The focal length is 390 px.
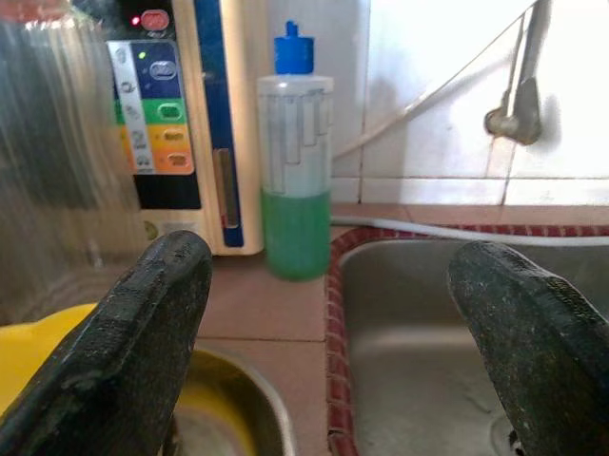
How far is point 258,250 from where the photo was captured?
34.6 cm

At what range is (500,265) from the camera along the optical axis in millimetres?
83

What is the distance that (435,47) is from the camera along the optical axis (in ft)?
1.43

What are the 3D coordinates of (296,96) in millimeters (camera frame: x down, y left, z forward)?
(-98, 8, 278)

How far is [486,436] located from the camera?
14.89 inches

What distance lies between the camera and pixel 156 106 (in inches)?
11.42

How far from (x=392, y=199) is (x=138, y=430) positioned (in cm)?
47.5

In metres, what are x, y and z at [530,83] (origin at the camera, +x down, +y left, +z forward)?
(-0.154, -0.234, 0.393)

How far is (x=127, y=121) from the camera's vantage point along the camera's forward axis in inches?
11.64

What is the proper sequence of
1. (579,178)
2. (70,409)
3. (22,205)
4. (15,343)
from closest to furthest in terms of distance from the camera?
1. (70,409)
2. (15,343)
3. (22,205)
4. (579,178)

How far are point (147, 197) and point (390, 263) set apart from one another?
270mm

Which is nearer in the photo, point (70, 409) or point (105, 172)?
point (70, 409)

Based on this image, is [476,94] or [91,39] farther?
[476,94]

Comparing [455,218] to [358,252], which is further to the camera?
[455,218]

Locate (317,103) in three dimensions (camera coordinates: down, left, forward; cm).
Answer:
(-9.5, -0.8, 28.4)

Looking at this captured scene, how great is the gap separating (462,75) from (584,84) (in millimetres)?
147

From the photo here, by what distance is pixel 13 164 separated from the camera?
0.20m

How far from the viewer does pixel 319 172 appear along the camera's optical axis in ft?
1.01

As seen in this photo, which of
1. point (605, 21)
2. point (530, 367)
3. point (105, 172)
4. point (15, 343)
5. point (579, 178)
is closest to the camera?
point (530, 367)

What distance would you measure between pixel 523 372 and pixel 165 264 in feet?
0.25

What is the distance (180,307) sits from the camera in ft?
0.26

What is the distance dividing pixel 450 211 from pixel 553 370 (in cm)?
45.1

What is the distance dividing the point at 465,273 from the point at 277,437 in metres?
0.14
